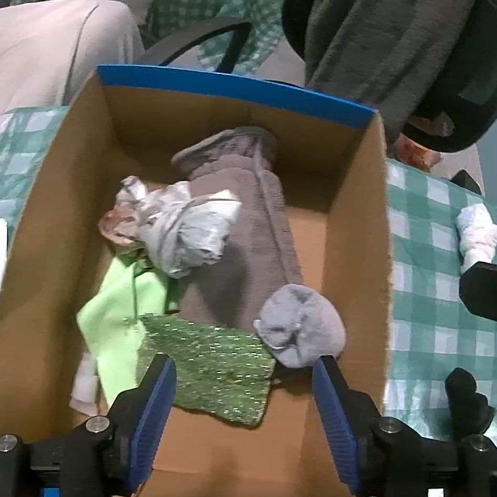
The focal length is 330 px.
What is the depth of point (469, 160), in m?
0.795
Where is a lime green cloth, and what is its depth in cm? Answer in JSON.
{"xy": [117, 313], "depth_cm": 24.7}
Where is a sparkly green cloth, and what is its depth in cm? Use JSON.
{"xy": [215, 368], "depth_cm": 23.1}
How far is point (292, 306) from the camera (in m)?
0.215
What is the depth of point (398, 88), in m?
0.483
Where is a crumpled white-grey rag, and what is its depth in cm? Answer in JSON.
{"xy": [181, 228], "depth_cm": 19.8}
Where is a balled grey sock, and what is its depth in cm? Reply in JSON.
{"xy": [300, 326], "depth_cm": 20.7}
